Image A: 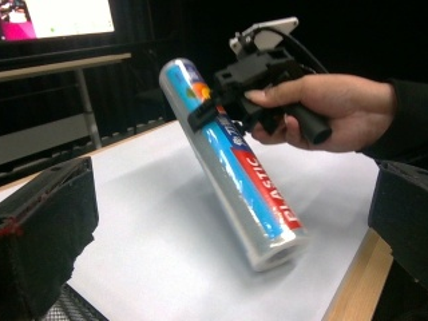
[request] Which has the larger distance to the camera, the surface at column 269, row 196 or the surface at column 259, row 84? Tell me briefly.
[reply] The surface at column 259, row 84, by depth.
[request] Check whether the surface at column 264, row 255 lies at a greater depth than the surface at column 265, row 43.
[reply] No
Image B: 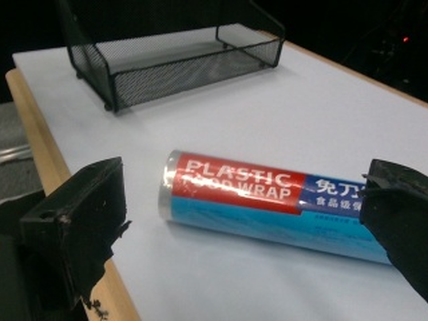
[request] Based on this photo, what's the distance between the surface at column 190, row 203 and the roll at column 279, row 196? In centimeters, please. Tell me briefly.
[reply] That's roughly 6.6 cm.
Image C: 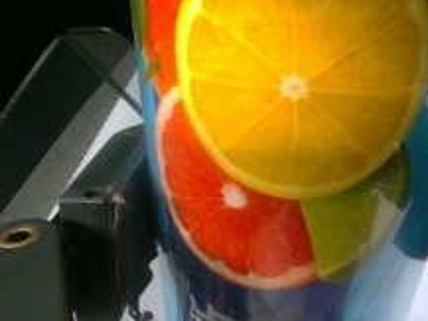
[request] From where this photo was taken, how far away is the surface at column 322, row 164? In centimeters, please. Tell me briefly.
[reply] 5.9 cm.
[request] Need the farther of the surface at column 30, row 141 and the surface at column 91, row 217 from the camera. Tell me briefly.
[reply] Farther: the surface at column 30, row 141
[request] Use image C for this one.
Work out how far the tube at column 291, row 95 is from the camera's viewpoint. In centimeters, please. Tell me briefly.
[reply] That's 5.5 cm.
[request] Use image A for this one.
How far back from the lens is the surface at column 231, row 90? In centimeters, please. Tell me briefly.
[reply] Approximately 31.0 cm.
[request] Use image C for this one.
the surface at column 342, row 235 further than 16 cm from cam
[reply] No
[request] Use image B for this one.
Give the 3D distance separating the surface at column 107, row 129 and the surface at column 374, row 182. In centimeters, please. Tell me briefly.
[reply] I get 33.0 cm.
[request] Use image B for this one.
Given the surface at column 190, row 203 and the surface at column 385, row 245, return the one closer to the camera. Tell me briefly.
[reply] Closer: the surface at column 385, row 245
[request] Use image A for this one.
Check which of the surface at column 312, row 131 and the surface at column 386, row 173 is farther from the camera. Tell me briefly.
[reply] The farther one is the surface at column 312, row 131.
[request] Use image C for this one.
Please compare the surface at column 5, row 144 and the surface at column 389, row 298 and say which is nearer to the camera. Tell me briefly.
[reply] The surface at column 389, row 298 is the nearer one.
